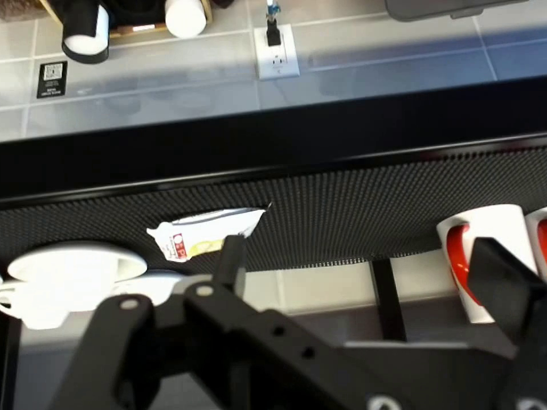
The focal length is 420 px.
[request] Find the depth of the cabinet at (319, 211). (Unit: mm) Reply in plain English.
[reply] The camera is 371 millimetres from the cabinet at (319, 211).
[request] What's the extra depth of the surface at (338, 226) beyond the white sachet at (211, 228)? (Unit: mm) Reply in plain English.
[reply] Depth difference is 90 millimetres.
[request] Could you figure out which of the black shelf bar at (274, 143) and the surface at (390, 370) is farther away? Reply in plain English.
[reply] Farther: the black shelf bar at (274, 143)
[request] Is the surface at (370, 312) nearer to the camera than the surface at (116, 217), or the other way round? Reply in plain English.
[reply] Looks like the surface at (116, 217).
[request] If I'm looking through this camera, how far away is the surface at (542, 66)? (Unit: mm) Reply in plain English.
[reply] The camera is 709 millimetres from the surface at (542, 66).
[request] How far does the cabinet at (319, 211) sit from the surface at (370, 312)? (Unit: mm) Reply in plain English.
[reply] About 256 millimetres apart.
[request] How far from the camera would you say the surface at (545, 323) is? (Unit: mm) Reply in plain English.
[reply] 94 millimetres from the camera.
